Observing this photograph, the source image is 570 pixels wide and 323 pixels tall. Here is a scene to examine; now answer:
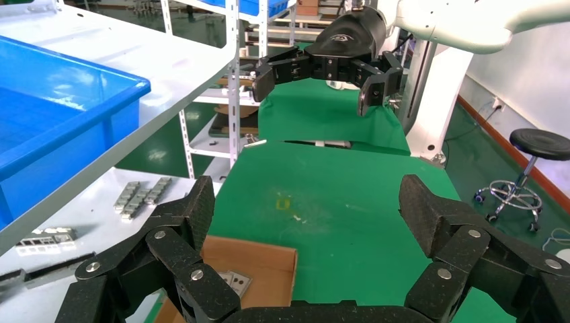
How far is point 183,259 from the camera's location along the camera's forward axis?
3.69 inches

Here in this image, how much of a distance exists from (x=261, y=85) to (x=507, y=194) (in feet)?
7.45

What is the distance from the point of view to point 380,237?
0.62 meters

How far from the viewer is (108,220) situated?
781 mm

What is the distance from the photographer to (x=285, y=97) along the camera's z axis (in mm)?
1368

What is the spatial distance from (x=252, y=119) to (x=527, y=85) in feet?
8.02

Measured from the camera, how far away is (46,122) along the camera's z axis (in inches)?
14.39

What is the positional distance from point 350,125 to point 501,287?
1337 mm

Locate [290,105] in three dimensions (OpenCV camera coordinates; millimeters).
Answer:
(23, -279, 1378)

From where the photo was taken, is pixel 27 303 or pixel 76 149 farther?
pixel 27 303

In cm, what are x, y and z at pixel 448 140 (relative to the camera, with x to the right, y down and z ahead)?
(157.7, -23.5, 281.7)

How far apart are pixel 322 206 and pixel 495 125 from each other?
9.675 ft

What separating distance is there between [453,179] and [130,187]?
2.28m

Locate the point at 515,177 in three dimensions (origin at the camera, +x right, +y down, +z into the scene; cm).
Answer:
(185.4, 10.3, 234.0)

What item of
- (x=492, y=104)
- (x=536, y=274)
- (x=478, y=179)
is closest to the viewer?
(x=536, y=274)

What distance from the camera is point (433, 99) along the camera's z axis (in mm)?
1759

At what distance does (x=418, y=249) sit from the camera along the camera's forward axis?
595 millimetres

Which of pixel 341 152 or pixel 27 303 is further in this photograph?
pixel 341 152

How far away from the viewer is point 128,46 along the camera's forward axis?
668 millimetres

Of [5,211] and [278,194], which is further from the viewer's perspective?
[278,194]

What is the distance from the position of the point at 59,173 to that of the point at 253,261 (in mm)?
346

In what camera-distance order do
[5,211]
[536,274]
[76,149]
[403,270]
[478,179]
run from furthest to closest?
1. [478,179]
2. [403,270]
3. [76,149]
4. [5,211]
5. [536,274]

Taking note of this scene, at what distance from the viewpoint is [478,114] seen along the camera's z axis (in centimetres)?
311.1
